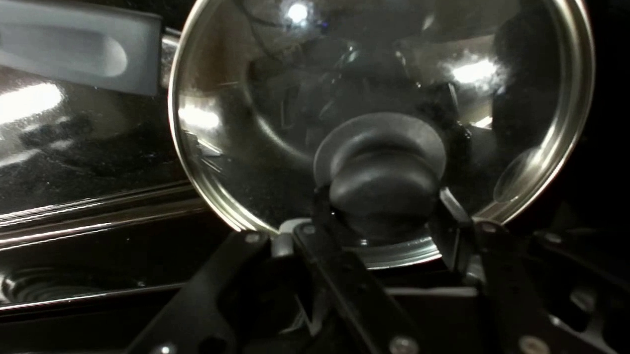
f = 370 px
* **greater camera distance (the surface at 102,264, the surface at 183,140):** The surface at 102,264
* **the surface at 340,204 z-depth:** 16 centimetres
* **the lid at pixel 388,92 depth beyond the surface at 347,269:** 8 centimetres
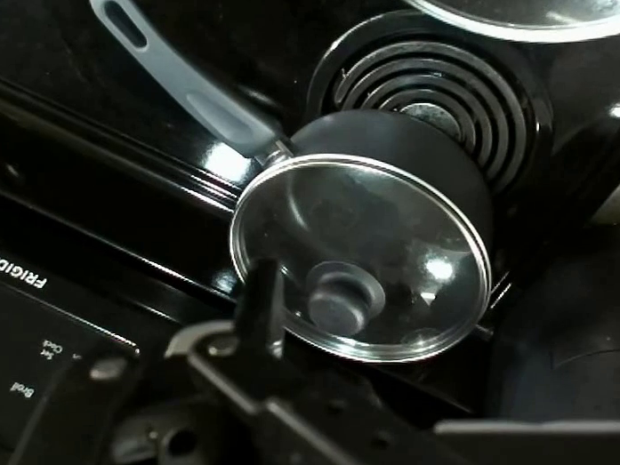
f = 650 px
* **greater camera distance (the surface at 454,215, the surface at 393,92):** The surface at 393,92
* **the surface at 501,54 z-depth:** 43 centimetres
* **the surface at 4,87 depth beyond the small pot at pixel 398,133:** 16 centimetres
